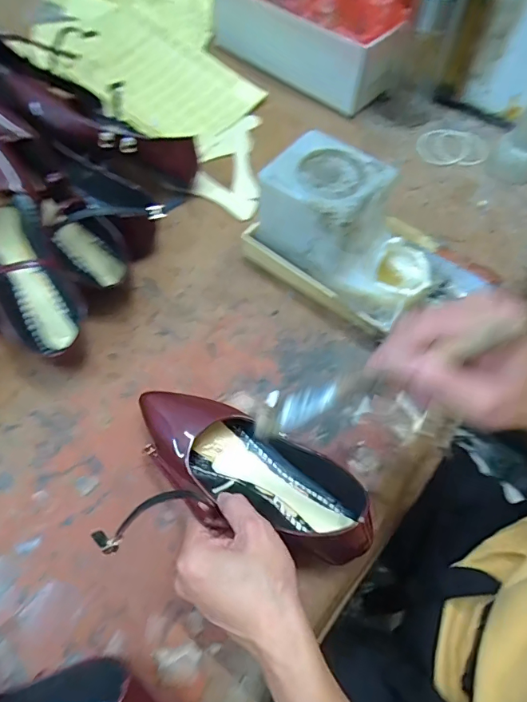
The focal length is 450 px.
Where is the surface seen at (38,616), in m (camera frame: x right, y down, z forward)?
(-0.189, 0.223, 0.366)

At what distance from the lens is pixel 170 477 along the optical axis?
40.3 centimetres

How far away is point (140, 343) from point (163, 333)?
2.8 cm

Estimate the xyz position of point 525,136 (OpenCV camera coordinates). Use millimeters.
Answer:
(332, -272, 597)

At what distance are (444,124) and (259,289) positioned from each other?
0.403m

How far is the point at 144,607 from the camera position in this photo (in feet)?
1.248

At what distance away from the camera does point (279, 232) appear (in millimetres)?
512

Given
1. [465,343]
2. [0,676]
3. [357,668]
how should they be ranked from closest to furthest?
[465,343] → [0,676] → [357,668]

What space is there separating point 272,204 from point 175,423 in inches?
9.91

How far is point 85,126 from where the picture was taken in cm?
53.8

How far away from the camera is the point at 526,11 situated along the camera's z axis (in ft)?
1.881

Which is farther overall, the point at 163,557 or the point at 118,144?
the point at 118,144

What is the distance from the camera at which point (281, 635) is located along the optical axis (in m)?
0.288

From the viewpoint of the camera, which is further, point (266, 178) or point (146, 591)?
point (266, 178)

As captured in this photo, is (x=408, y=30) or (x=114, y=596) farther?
(x=408, y=30)

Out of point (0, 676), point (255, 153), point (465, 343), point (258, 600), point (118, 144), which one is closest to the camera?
point (465, 343)

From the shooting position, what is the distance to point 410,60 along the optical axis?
0.639 meters

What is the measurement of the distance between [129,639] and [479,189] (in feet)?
2.179

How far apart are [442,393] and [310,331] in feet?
0.817

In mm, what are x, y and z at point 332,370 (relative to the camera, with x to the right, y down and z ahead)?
(75, 22, 497)

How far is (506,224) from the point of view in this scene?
1.972ft

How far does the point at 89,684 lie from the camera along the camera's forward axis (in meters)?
0.339

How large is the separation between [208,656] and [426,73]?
0.758 metres
